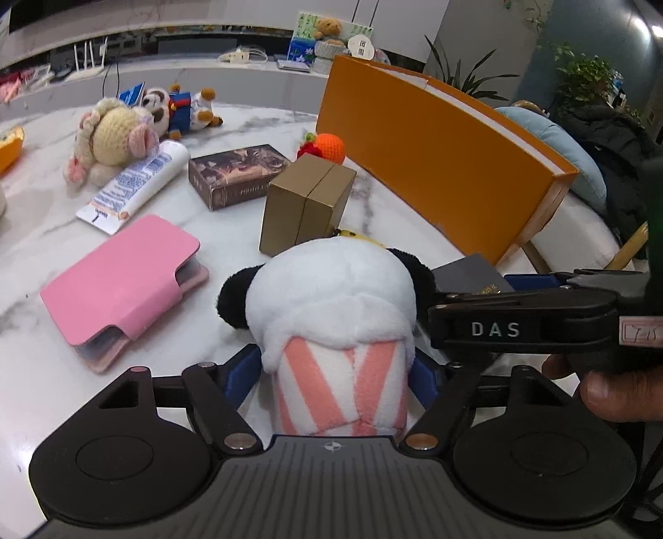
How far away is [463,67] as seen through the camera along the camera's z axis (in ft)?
4.578

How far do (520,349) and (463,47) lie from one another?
1.944 metres

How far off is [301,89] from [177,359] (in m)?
1.369

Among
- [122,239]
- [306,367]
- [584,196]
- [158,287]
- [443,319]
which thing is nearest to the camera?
[306,367]

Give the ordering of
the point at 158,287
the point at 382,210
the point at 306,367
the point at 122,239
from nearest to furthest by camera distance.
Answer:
the point at 306,367 < the point at 158,287 < the point at 122,239 < the point at 382,210

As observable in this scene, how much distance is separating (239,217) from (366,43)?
1.514 metres

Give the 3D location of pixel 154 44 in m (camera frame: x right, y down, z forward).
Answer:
(-1.036, -1.357, 1.185)

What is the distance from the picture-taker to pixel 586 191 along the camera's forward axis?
53.3 centimetres

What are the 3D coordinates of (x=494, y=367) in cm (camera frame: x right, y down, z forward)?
(11.5, 6.3, 19.1)

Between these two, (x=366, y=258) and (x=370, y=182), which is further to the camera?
(x=370, y=182)

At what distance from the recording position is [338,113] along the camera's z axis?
34.2 centimetres

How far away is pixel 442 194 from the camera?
27.4 cm

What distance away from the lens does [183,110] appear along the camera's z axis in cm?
28.7

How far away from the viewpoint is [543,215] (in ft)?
0.868

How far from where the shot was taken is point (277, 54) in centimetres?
124.2

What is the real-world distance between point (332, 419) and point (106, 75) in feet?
4.990

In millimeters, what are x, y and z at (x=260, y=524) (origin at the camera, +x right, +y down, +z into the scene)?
(-12, 40, 37)

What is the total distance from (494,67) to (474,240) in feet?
6.376

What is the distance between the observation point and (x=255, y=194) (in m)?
0.253

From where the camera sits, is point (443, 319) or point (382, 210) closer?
point (443, 319)

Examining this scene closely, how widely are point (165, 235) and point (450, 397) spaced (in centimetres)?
18.0

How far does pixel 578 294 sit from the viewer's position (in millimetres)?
106

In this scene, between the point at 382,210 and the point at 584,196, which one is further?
the point at 584,196
